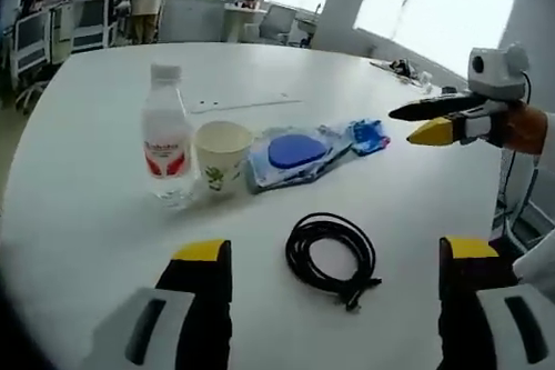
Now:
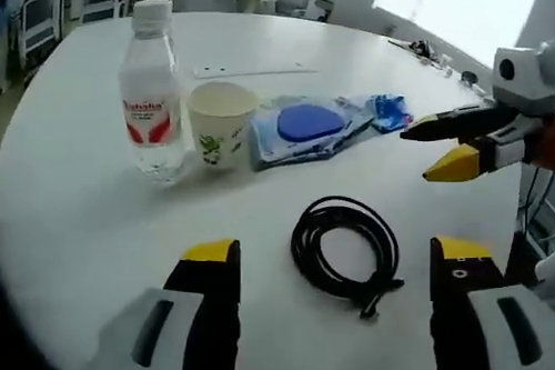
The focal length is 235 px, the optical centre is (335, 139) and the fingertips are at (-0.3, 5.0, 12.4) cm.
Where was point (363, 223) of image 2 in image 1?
[345, 234]
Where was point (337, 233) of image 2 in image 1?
[324, 243]
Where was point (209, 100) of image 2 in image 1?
[213, 138]
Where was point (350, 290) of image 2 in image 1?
[336, 286]
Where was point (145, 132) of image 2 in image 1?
[164, 167]
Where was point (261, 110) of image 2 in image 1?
[255, 143]
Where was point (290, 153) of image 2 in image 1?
[280, 179]
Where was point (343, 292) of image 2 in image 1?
[331, 288]
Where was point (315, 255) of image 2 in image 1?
[306, 261]
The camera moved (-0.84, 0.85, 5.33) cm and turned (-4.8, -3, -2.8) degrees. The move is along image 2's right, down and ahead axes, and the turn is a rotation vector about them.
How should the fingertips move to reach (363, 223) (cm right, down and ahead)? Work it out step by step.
Match in image 1: (345, 234)
Lens distortion: too large to triangulate
Estimated depth ≈ 24.0 cm
Right of the camera ≈ 3.0 cm
Down from the camera ≈ 9.1 cm
From the fingertips = (right, down, depth) - fingertips = (3.0, 9.1, 24.0) - (-0.3, 5.0, 12.4) = (3.3, 4.1, 11.6) cm
Would closing now pinch that exact spot? no
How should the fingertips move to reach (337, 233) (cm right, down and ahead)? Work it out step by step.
Match in image 1: (324, 243)
Lens distortion: too large to triangulate
Estimated depth ≈ 23.0 cm
Right of the camera ≈ 0.2 cm
Down from the camera ≈ 9.8 cm
From the fingertips = (right, down, depth) - fingertips = (0.2, 9.8, 23.0) - (-0.3, 5.0, 12.4) = (0.5, 4.8, 10.6) cm
Would closing now pinch that exact spot? no
